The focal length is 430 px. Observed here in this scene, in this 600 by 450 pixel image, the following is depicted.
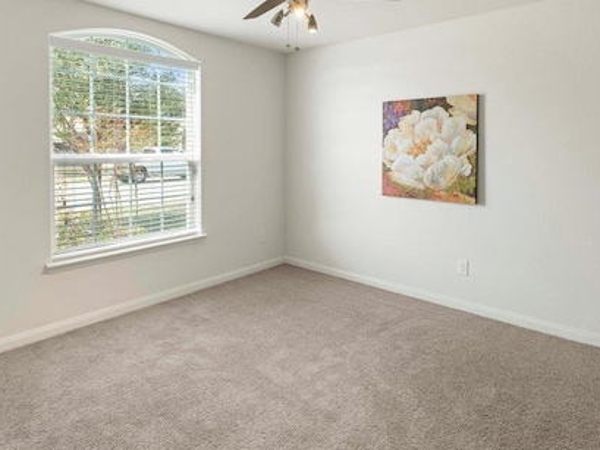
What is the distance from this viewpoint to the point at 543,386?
96.7 inches

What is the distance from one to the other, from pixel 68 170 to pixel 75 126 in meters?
0.34

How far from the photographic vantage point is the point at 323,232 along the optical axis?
4741 millimetres

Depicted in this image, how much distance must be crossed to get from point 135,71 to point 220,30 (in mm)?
841

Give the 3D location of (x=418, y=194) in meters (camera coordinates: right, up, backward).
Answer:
(1.07, 0.28, -3.80)

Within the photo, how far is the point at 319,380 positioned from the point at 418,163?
2072 mm

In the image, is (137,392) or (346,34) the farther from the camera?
(346,34)

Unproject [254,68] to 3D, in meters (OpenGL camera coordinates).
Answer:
(-0.47, 1.67, -4.54)

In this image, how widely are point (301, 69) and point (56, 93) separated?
241 cm

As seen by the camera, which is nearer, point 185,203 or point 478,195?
point 478,195

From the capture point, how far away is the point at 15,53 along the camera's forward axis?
9.81ft

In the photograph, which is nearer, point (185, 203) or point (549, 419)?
point (549, 419)

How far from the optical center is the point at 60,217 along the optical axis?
11.2 feet

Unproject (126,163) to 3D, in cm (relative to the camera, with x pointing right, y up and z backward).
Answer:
(-144, 53, -375)

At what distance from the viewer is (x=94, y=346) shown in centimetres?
318

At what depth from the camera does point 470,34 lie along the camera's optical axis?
10.9 feet

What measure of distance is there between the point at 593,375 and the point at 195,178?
11.5 ft

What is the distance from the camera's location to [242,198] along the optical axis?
15.2ft

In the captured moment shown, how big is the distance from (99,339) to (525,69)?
3.69m

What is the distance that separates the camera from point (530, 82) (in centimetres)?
304

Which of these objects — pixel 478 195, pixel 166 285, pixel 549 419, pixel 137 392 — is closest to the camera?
pixel 549 419

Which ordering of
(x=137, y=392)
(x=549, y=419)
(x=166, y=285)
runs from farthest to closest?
(x=166, y=285) > (x=137, y=392) > (x=549, y=419)

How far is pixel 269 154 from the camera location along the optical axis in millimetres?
4842
